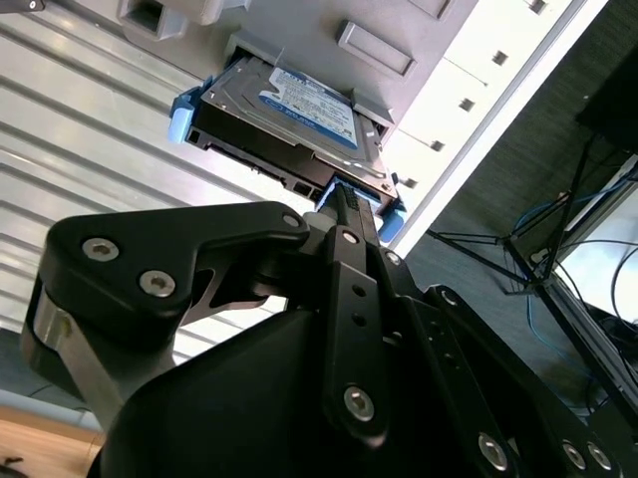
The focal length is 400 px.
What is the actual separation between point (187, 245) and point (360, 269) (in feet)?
0.150

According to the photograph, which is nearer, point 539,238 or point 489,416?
point 489,416

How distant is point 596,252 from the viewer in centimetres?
121.7

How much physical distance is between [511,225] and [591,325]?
1.468ft

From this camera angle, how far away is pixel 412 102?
1.020ft

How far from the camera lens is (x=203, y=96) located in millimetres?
169

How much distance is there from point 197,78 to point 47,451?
93.8 centimetres

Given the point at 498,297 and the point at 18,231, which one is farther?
the point at 498,297

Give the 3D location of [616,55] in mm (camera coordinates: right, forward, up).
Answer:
(798, 1043, 485)

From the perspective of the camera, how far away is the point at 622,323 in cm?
138.0

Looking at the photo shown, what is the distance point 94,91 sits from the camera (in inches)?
12.37

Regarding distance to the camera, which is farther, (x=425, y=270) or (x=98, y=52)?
(x=425, y=270)

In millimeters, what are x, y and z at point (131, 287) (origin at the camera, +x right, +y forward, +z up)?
(-33, 70, -9)

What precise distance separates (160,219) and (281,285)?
1.50 inches

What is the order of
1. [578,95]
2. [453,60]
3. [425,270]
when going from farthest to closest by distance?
[425,270]
[578,95]
[453,60]

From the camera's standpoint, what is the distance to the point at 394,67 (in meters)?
0.288

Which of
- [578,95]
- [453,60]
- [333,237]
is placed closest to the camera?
[333,237]

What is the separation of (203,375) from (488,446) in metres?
0.049

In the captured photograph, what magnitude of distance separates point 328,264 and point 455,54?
0.262 metres

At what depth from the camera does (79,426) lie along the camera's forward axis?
2.895 feet

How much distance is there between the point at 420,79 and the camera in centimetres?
29.9

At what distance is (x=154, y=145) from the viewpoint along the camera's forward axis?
1.110 ft

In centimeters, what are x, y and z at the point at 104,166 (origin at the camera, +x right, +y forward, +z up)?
(-19.0, 34.9, 6.2)
